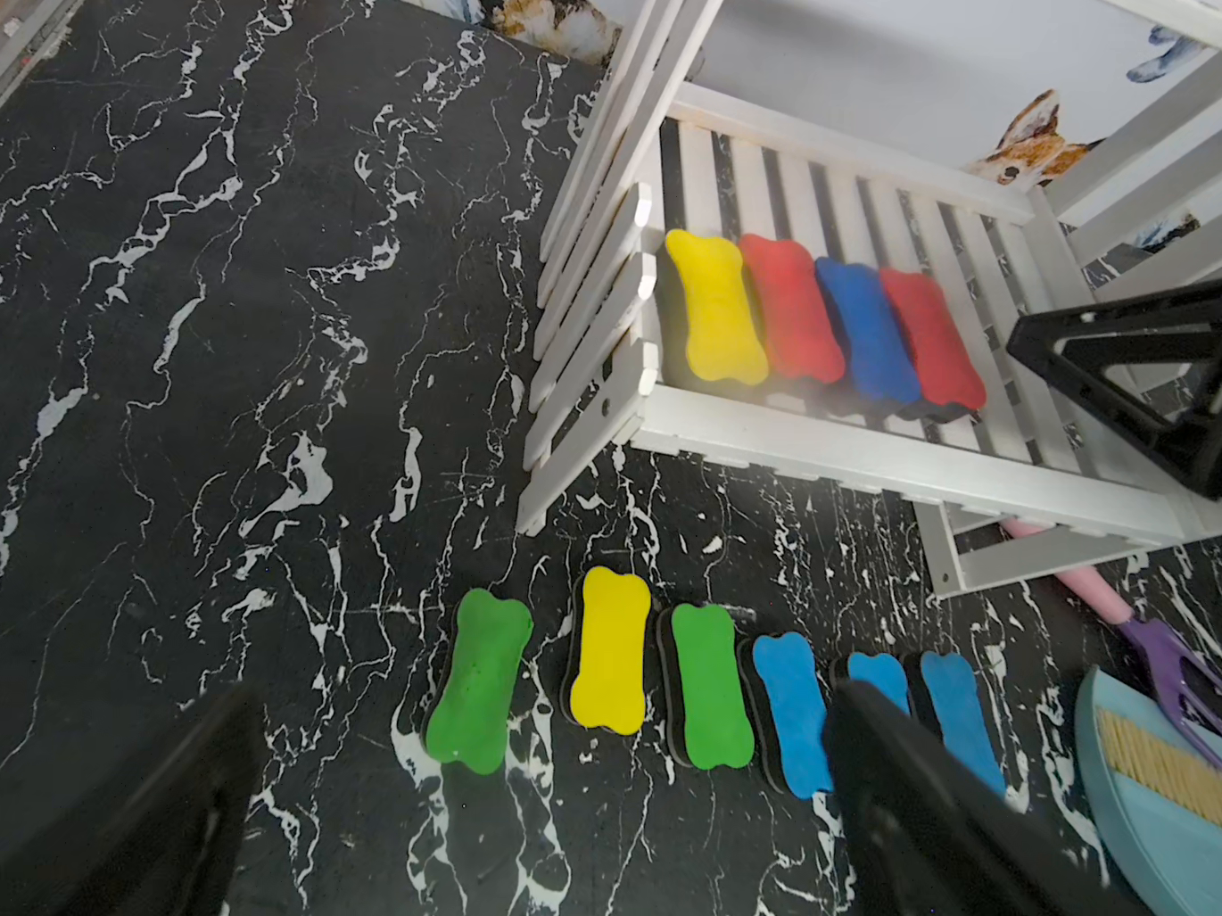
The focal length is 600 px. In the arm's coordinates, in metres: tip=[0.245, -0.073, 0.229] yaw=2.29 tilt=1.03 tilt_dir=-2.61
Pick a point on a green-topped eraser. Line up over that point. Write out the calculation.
Green-topped eraser: at (467, 723)
Spot straight below the gripper: (409, 738)
Gap right in the image ≈ 0.024 m
Gap up in the image ≈ 0.006 m
Image right, in the arm's axes = (cos(yaw), sin(yaw)) = (cos(2.29), sin(2.29)) = (-0.659, 0.752)
Image up, in the arm's axes = (-sin(yaw), cos(yaw)) = (-0.752, -0.659)
Move = gap right × image right + gap up × image up = 0.024 × (-0.659, 0.752) + 0.006 × (-0.752, -0.659) = (-0.020, 0.014) m
Target = tip + move = (0.245, -0.073) + (-0.020, 0.014) = (0.225, -0.059) m
Length of the move = √((-0.020)² + 0.014²) = 0.024 m
Lined up already (within 0.02 m)? 0.024 ≥ 0.02, so no
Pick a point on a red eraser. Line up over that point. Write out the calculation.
Red eraser: at (800, 340)
Spot straight below the gripper: (409, 738)
Gap right in the image ≈ 0.131 m
Gap up in the image ≈ 0.135 m
Image right, in the arm's axes = (cos(yaw), sin(yaw)) = (cos(2.29), sin(2.29)) = (-0.659, 0.752)
Image up, in the arm's axes = (-sin(yaw), cos(yaw)) = (-0.752, -0.659)
Move = gap right × image right + gap up × image up = 0.131 × (-0.659, 0.752) + 0.135 × (-0.752, -0.659) = (-0.188, 0.010) m
Target = tip + move = (0.245, -0.073) + (-0.188, 0.010) = (0.057, -0.063) m
Length of the move = √((-0.188)² + 0.010²) = 0.188 m
Lined up already (within 0.02 m)? 0.188 ≥ 0.02, so no
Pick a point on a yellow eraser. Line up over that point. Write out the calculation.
Yellow eraser: at (722, 348)
Spot straight below the gripper: (409, 738)
Gap right in the image ≈ 0.094 m
Gap up in the image ≈ 0.125 m
Image right, in the arm's axes = (cos(yaw), sin(yaw)) = (cos(2.29), sin(2.29)) = (-0.659, 0.752)
Image up, in the arm's axes = (-sin(yaw), cos(yaw)) = (-0.752, -0.659)
Move = gap right × image right + gap up × image up = 0.094 × (-0.659, 0.752) + 0.125 × (-0.752, -0.659) = (-0.156, -0.012) m
Target = tip + move = (0.245, -0.073) + (-0.156, -0.012) = (0.089, -0.085) m
Length of the move = √((-0.156)² + (-0.012)²) = 0.156 m
Lined up already (within 0.02 m)? 0.156 ≥ 0.02, so no
